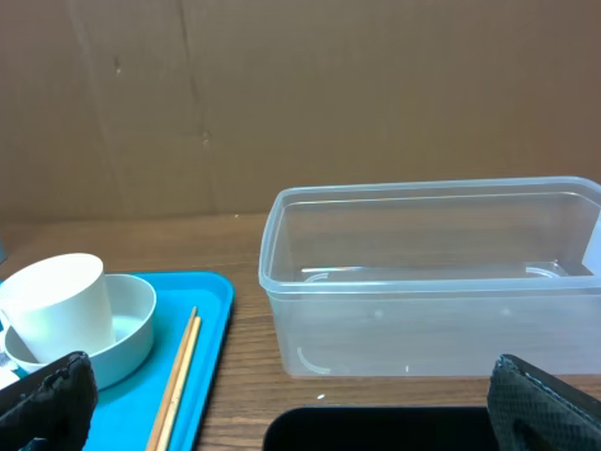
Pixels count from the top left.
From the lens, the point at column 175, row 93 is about 56.7 centimeters away.
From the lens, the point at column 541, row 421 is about 7.7 centimeters away.
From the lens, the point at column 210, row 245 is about 55.7 centimeters away.
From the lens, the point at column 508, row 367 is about 8.8 centimeters away.
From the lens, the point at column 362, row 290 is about 28.0 centimeters away.
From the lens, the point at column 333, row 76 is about 55.3 centimeters away.
